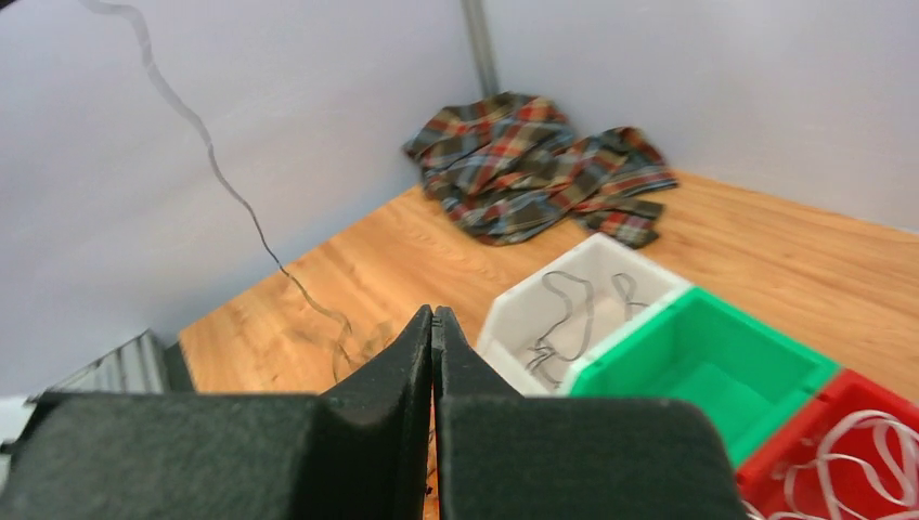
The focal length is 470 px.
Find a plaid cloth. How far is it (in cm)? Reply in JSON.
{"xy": [512, 176], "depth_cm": 71.9}
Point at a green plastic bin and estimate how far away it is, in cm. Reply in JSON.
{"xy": [707, 358], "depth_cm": 43.3}
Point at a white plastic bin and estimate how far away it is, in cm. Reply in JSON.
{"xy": [553, 320], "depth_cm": 50.7}
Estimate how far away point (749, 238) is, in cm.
54.9
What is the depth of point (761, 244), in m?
0.537
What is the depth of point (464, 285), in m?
0.616
